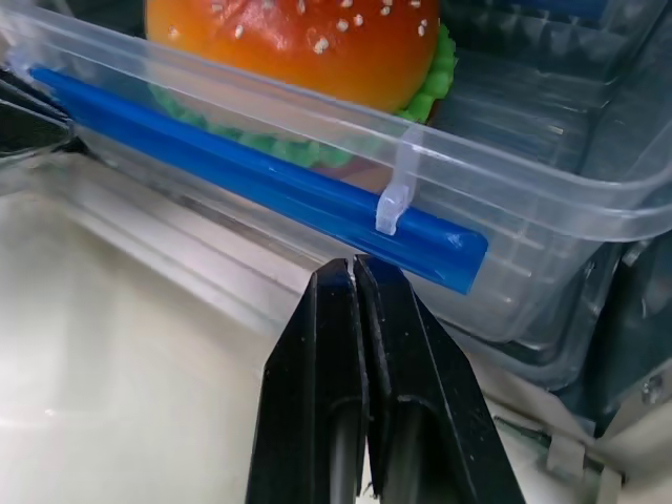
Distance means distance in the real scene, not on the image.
[INFO] point (525, 211) distance from point (651, 444): 2.6 in
[INFO] point (194, 340) distance from viewpoint: 6.9 in
[INFO] lens-to-point (502, 398) distance: 4.8 in
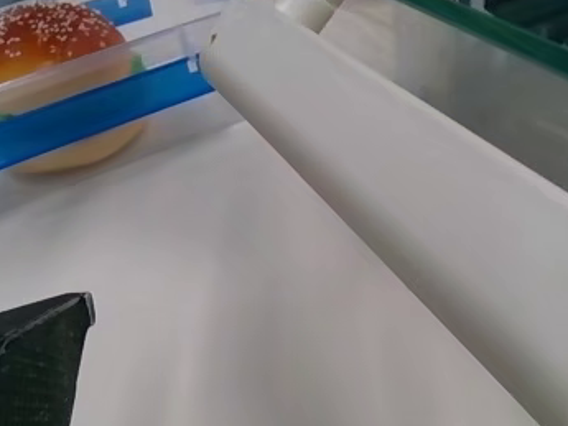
[INFO] point (173, 282) distance from point (331, 55): 7.1 in
[INFO] point (84, 199) distance from viewpoint: 13.8 in
[INFO] lens-to-point (331, 55) distance: 4.7 in
